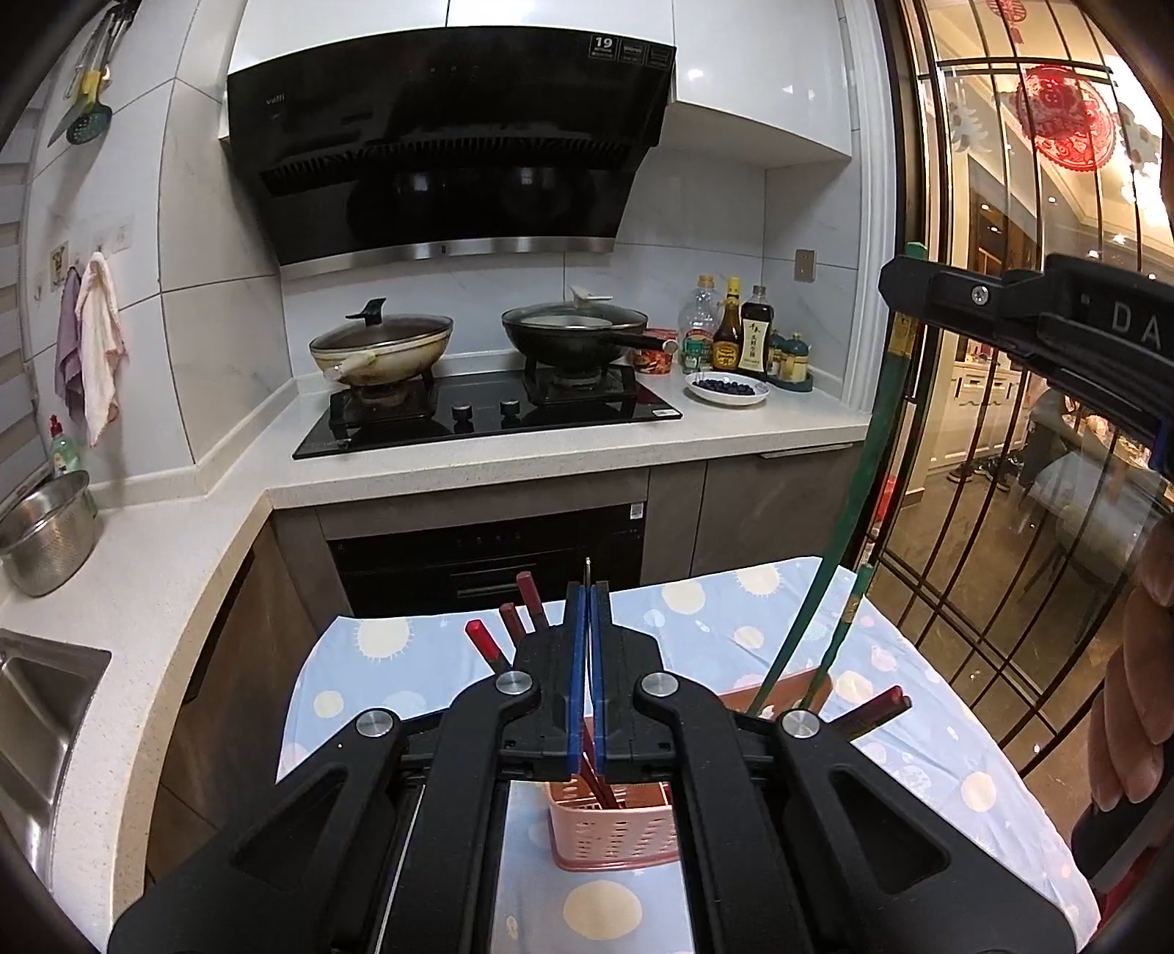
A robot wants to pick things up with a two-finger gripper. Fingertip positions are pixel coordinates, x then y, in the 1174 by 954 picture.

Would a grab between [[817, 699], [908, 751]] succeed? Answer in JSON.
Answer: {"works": false, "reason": "blocked"}

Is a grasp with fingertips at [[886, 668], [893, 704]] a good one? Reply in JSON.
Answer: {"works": false, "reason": "misses"}

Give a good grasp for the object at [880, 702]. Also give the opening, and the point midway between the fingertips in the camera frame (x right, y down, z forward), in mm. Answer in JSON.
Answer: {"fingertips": [[859, 704], [867, 758]], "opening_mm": 35, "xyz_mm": [138, 127, 170]}

